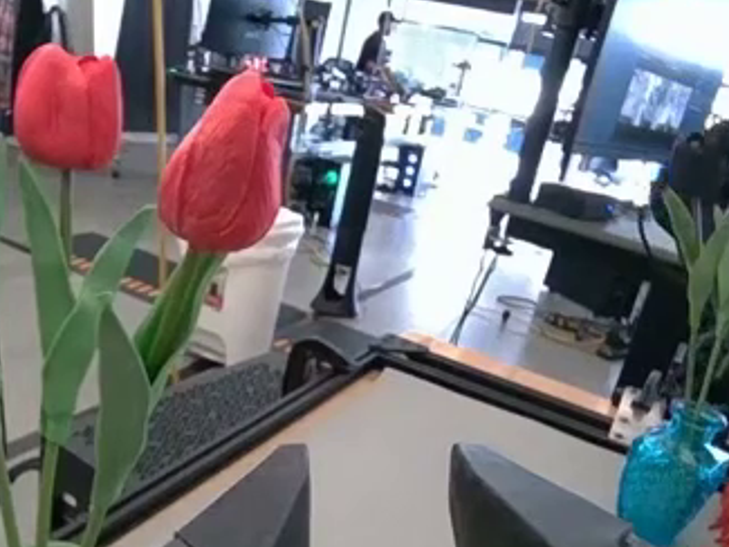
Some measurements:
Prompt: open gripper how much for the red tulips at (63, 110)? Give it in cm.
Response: 3.9 cm.

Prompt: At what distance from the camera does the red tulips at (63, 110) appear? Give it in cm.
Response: 26.8 cm.

